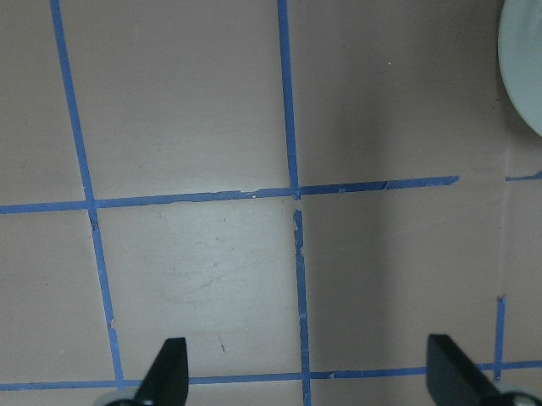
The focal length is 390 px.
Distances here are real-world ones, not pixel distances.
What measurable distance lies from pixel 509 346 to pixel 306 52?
43.2 cm

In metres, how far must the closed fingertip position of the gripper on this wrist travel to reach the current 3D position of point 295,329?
0.34

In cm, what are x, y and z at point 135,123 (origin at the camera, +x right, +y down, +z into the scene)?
(-15.4, -9.1, 43.9)

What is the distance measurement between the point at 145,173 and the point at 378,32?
0.978 feet

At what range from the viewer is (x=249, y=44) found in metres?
0.42

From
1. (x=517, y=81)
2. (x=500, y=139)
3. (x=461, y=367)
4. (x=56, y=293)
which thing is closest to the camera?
(x=461, y=367)

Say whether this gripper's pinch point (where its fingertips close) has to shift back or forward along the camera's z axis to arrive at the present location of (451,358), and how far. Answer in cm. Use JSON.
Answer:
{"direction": "back", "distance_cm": 3.5}

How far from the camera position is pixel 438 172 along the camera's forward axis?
44.3 centimetres

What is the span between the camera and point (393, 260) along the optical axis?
46.6 centimetres

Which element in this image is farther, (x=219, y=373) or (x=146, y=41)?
(x=219, y=373)

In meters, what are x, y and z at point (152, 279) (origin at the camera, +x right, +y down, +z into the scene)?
(-0.148, 0.091, 0.478)

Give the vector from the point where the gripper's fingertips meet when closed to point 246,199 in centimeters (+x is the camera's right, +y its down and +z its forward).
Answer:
(-4.4, -6.4, 29.4)

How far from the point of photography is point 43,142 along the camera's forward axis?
1.463ft

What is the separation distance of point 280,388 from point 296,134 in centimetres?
32.4

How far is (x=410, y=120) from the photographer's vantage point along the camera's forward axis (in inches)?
16.98

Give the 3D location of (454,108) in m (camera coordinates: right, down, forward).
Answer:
(0.197, -0.105, 0.428)

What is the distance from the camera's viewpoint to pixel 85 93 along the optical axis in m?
0.43

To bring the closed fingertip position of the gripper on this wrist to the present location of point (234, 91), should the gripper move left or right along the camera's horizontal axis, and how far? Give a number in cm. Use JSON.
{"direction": "left", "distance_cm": 5.5}

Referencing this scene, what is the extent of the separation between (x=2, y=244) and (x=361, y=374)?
47.0 cm

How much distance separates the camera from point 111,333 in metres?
0.50

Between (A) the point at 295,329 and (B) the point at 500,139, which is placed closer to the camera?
(B) the point at 500,139

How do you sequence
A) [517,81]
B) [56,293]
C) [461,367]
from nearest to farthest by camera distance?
[461,367]
[517,81]
[56,293]

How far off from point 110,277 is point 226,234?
0.504 ft

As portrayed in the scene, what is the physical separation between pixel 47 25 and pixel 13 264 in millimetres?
282

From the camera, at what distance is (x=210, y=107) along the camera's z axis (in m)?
0.43

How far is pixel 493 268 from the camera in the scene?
46.5 cm
